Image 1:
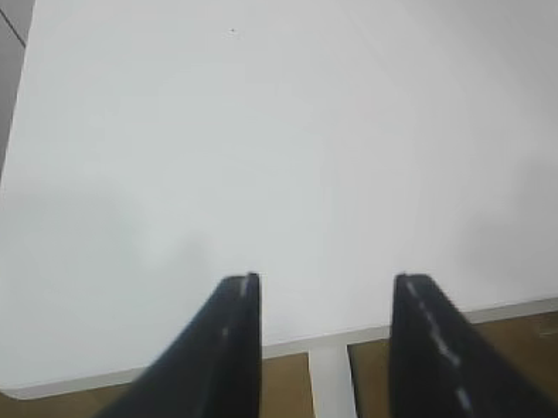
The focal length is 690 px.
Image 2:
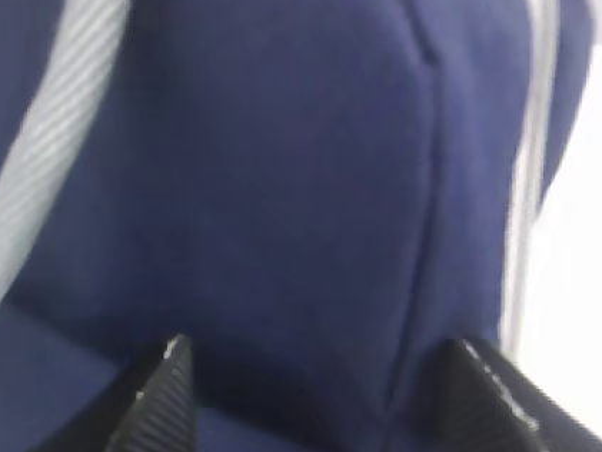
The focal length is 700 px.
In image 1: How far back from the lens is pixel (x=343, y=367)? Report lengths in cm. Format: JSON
{"result_cm": 133.6}
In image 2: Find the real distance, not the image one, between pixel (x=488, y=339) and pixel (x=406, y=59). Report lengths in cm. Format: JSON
{"result_cm": 5.1}
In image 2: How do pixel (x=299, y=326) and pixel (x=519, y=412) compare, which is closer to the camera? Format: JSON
{"result": "pixel (x=519, y=412)"}
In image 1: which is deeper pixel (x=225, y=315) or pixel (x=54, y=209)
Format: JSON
{"result": "pixel (x=54, y=209)"}
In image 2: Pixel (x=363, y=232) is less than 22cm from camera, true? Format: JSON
{"result": true}
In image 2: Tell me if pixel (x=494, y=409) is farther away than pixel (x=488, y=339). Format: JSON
{"result": false}
